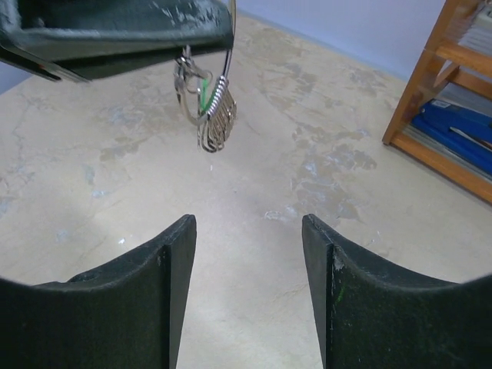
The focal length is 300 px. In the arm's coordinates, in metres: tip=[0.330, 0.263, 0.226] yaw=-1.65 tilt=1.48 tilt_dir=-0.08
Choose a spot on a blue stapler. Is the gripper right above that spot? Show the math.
Blue stapler: pixel (463, 130)
Spot straight below the gripper: (264, 311)
Offset right in the picture ≈ 0.268 m
Offset up in the picture ≈ 0.207 m
Picture right, in the arm's axes = (cos(yaw), sin(yaw)) = (cos(-1.65), sin(-1.65)) = (-0.079, -0.997)
Picture up, in the arm's axes = (-sin(yaw), cos(yaw)) = (0.997, -0.079)
Move = offset right × picture right + offset up × picture up = 0.268 × (-0.079, -0.997) + 0.207 × (0.997, -0.079) = (0.185, -0.284) m
Goal = tip + move = (0.330, 0.263) + (0.185, -0.284) = (0.515, -0.021) m
Length of the move = √(0.185² + (-0.284)²) = 0.339 m
Lined up (within 0.02 m)? 0.339 ≥ 0.02, so no
